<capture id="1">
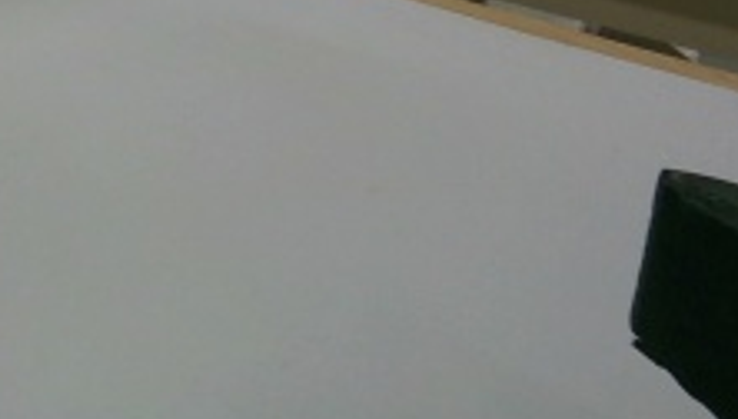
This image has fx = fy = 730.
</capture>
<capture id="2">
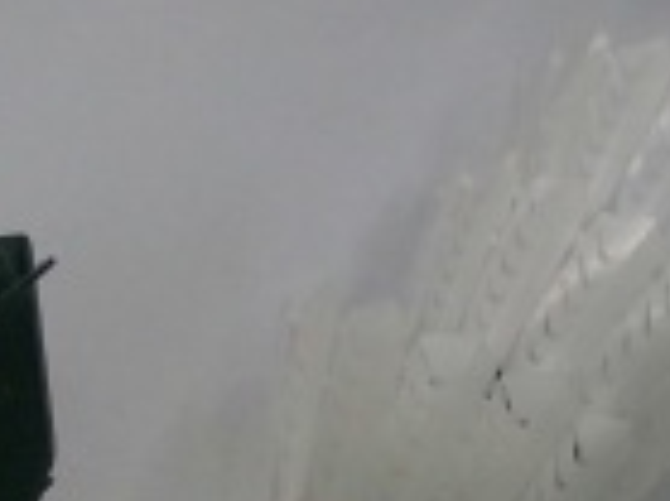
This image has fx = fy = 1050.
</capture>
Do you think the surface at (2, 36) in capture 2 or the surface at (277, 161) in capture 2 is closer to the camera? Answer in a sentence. Checking the surface at (2, 36) in capture 2 against the surface at (277, 161) in capture 2, the one with less depth is the surface at (277, 161) in capture 2.
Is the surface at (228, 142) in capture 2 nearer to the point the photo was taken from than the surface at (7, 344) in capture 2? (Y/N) N
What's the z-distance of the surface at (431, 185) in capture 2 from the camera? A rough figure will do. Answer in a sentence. The estimated depth of the surface at (431, 185) in capture 2 from the camera is 0.23 m.
